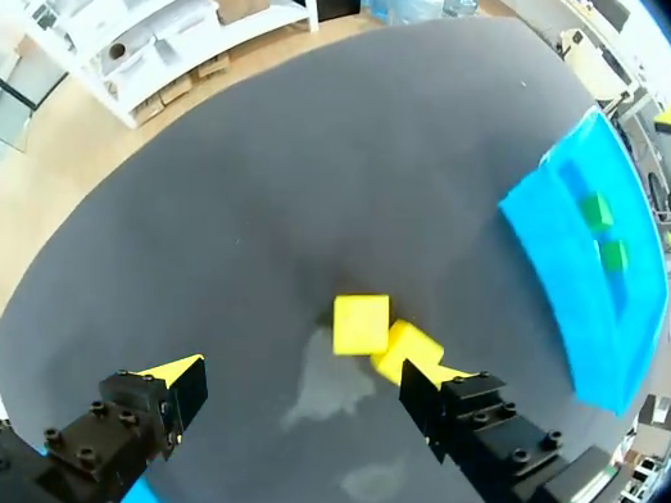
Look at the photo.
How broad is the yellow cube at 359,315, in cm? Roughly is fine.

3

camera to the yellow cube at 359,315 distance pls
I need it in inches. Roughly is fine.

6

